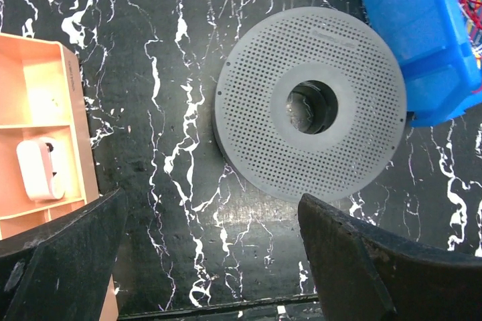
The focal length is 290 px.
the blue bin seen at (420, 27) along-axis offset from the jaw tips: 20.3 centimeters
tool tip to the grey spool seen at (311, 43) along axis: 19.3 centimeters
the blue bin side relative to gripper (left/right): right
